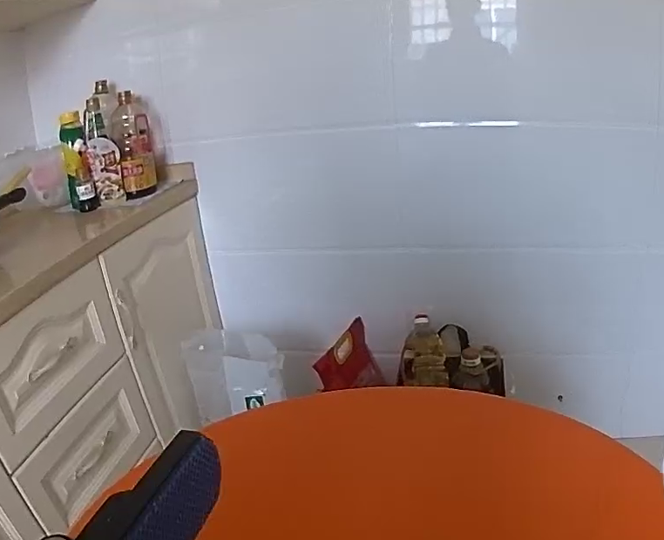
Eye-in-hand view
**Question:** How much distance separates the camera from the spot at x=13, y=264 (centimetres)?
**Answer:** Approximately 94.2 cm.

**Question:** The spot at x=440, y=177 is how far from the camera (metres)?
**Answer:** Maybe 1.236 m.

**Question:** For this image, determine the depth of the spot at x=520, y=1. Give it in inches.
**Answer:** I'd estimate 40.5 in.

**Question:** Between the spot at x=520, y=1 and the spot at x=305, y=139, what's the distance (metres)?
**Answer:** The distance is about 0.600 m.

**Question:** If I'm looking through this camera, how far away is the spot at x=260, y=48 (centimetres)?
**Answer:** 123.0 cm.

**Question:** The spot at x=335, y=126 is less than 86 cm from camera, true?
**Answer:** No

